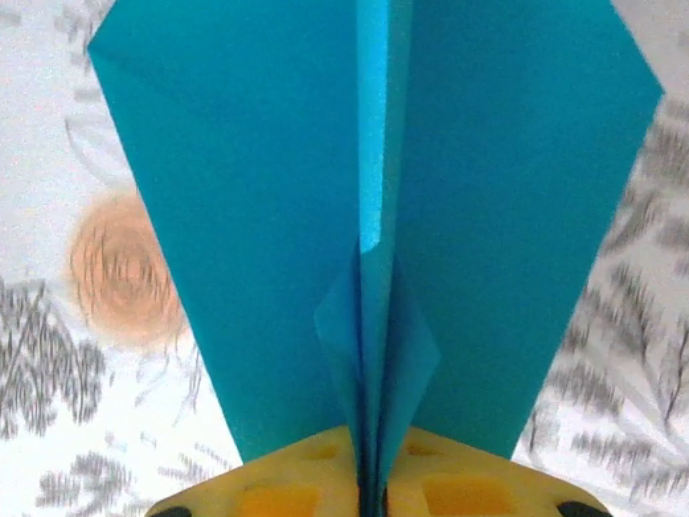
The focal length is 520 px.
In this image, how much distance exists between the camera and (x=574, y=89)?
0.240 ft

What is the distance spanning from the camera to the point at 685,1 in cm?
10.7

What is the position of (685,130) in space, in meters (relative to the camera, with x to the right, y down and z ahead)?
(0.075, -0.028, 0.109)

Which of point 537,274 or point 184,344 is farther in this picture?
point 184,344

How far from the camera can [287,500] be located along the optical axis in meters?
0.07

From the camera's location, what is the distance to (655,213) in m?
0.11

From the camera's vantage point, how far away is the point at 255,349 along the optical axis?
0.09 meters

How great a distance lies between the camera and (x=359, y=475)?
7.2 cm

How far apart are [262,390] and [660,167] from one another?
9.7 centimetres

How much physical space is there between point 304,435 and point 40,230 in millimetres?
102

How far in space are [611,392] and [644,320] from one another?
18mm

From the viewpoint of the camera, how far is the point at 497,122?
0.243 ft

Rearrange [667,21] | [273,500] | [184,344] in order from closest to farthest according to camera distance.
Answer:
[273,500] → [667,21] → [184,344]

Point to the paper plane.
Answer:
(374, 175)

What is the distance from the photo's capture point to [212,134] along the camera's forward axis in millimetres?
80

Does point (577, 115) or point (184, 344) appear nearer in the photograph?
point (577, 115)

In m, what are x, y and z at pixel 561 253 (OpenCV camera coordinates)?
(0.034, -0.001, 0.080)

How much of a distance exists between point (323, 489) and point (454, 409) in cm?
2.9
